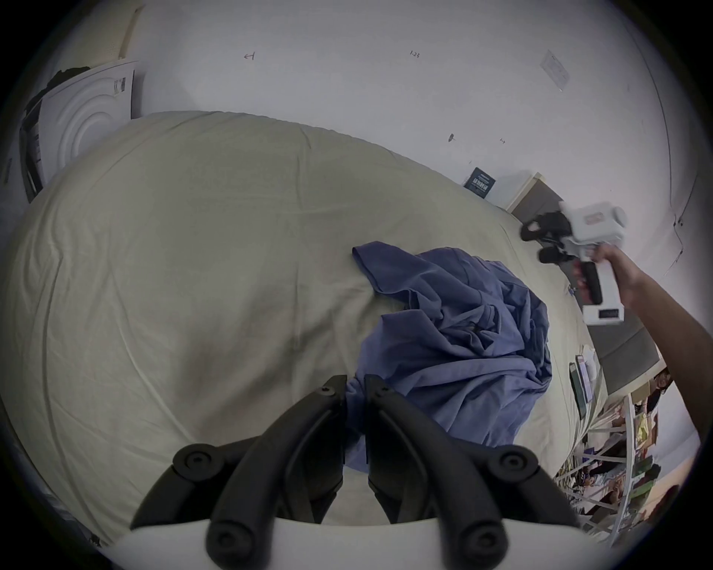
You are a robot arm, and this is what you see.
<question>depth from camera for the spot at column 279, row 313</question>
<answer>about 18.5 centimetres</answer>
<question>Which one is deeper in the image, the spot at column 465, row 173 or the spot at column 248, row 245?</question>
<answer>the spot at column 465, row 173</answer>
<question>If I'm looking through this camera, how far away is the spot at column 321, row 304?</question>
<answer>about 20.8 centimetres</answer>
<question>How far into the scene is the spot at column 364, row 157, counting from the camera?</question>
<answer>about 55.3 centimetres</answer>
<question>Along the viewing direction, how far away is the spot at column 201, row 234?</question>
<answer>about 19.9 centimetres</answer>
<question>Give me the range from the camera to the spot at column 308, row 117.</question>
<answer>about 69.2 centimetres</answer>
<question>What's the distance between the spot at column 279, row 313 and the spot at column 321, row 304?</question>
<answer>about 4.3 centimetres</answer>
<question>Based on this photo, what's the distance between the spot at column 364, row 157 and the spot at column 201, row 234?</question>
<answer>about 52.1 centimetres</answer>
